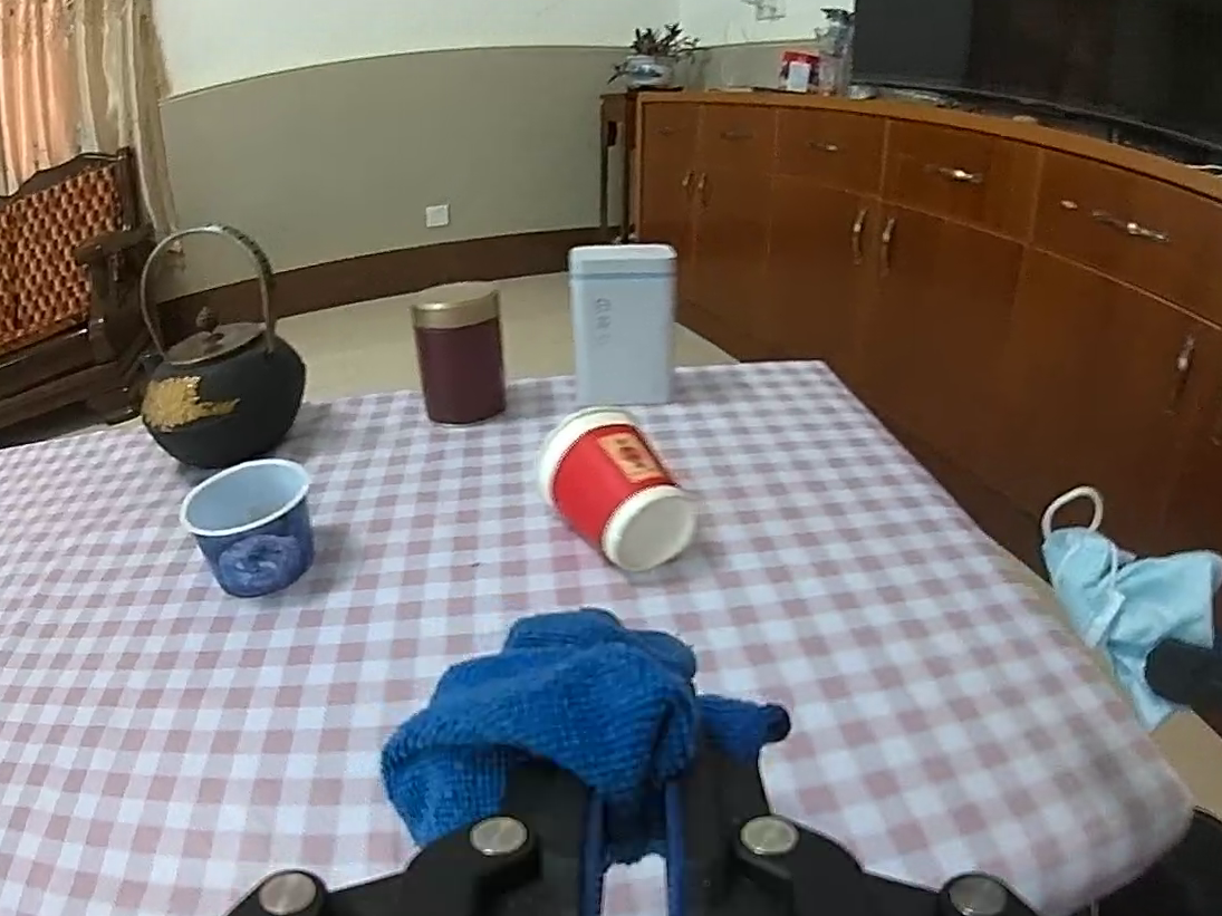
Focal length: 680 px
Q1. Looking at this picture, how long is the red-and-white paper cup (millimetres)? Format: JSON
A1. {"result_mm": 98}

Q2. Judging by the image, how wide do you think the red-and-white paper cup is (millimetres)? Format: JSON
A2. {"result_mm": 59}

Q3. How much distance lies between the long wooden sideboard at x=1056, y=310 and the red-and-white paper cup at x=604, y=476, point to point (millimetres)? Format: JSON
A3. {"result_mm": 963}

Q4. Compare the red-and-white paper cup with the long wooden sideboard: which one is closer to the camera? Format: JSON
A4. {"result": "red-and-white paper cup"}

